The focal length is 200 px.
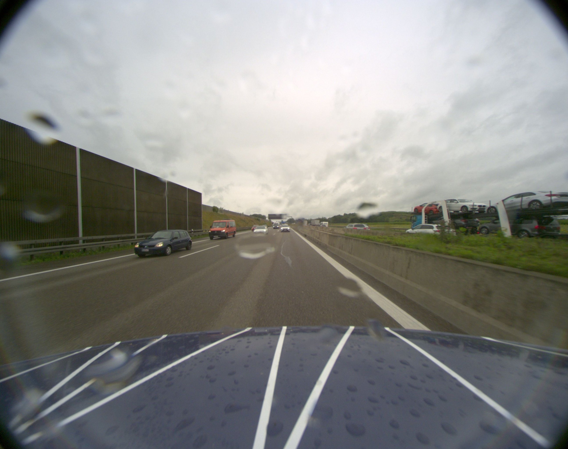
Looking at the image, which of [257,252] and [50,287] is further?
[257,252]

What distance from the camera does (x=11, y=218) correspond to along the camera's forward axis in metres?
10.2

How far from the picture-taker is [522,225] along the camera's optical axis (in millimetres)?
13622

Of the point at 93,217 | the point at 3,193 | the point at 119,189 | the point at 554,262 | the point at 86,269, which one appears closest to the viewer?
the point at 554,262

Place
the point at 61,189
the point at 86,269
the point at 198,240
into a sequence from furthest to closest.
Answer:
1. the point at 198,240
2. the point at 61,189
3. the point at 86,269

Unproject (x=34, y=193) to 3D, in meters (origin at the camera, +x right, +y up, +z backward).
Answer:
(-14.02, 1.83, -11.14)

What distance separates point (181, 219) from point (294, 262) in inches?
919

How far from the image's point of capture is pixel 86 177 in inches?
556

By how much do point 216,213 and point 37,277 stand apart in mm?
61214

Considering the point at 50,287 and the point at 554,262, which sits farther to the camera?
the point at 50,287

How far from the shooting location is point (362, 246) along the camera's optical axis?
6406 mm

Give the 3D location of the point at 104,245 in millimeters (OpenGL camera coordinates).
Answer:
(-12688, -1335, -14033)

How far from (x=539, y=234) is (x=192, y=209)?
3482 cm

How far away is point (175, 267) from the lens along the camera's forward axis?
8.34 metres

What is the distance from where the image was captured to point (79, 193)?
1367 centimetres

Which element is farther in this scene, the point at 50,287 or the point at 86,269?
the point at 86,269

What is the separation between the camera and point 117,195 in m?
16.7

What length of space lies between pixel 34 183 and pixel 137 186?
7.90 m

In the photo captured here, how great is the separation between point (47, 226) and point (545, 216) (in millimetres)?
32530

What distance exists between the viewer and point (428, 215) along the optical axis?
73.5ft

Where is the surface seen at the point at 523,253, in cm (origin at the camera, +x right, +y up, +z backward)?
(483, -55, -405)

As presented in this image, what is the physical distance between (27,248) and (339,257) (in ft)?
54.2

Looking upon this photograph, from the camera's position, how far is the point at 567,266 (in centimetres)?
308
